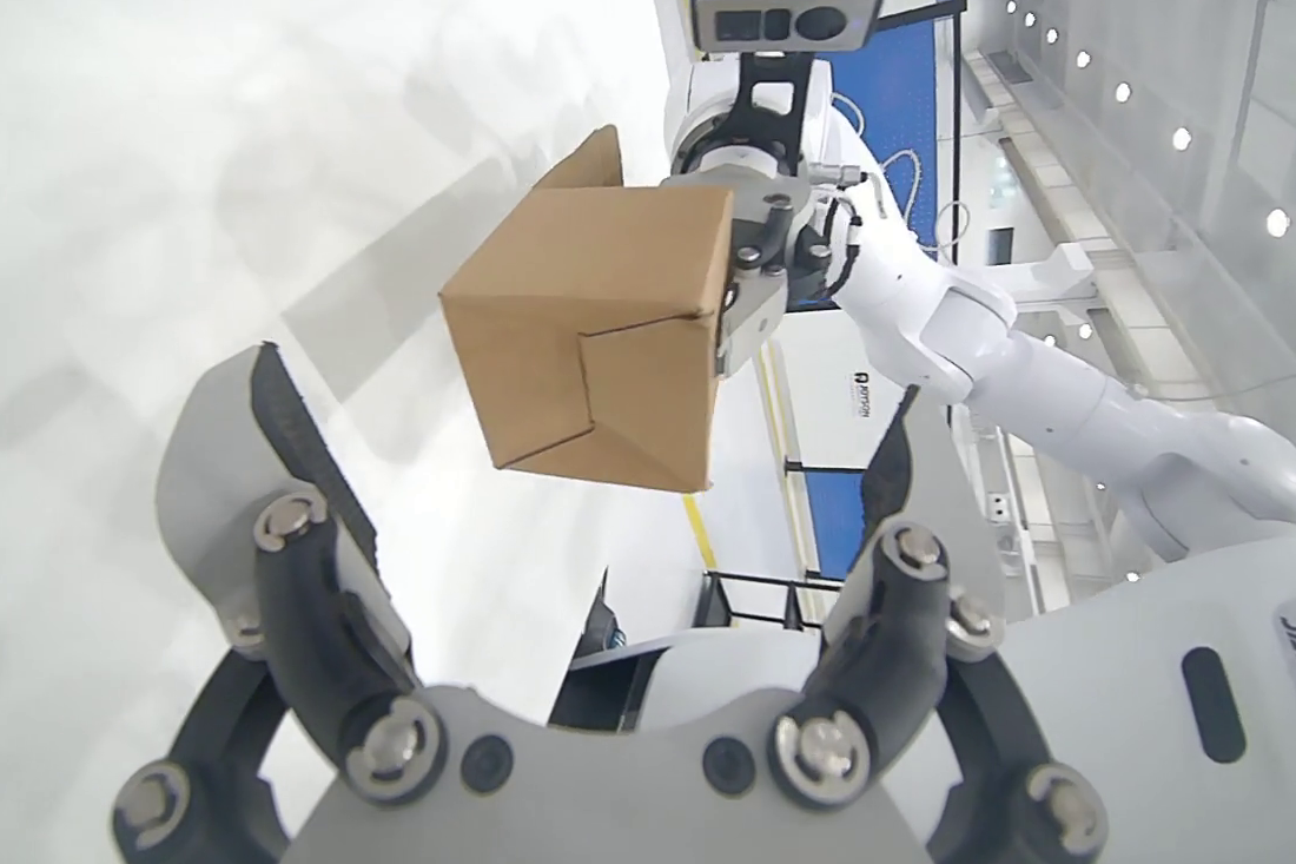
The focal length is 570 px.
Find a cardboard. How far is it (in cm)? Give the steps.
Location: (582, 316)
Opposite edges: (442, 290), (718, 315)
Size in pixels = √((718 − 442)² + (315 − 290)²) = 277 px
Actual size ≈ 8.2 cm
Depth = focal length × actual size / size in pixels = 570 × 8.2 / 277 = 16.9 cm
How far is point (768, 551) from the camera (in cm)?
359.1
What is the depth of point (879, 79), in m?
2.59
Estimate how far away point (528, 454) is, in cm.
20.4
